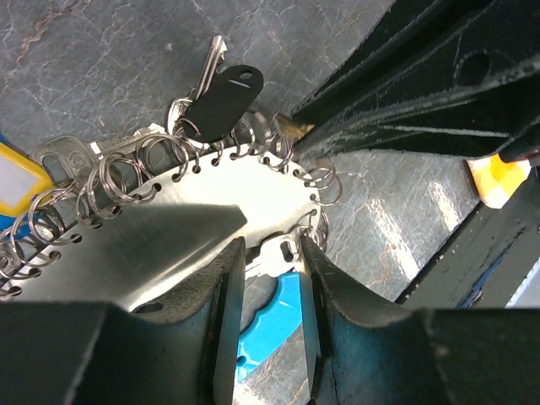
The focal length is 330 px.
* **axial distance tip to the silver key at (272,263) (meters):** 0.009
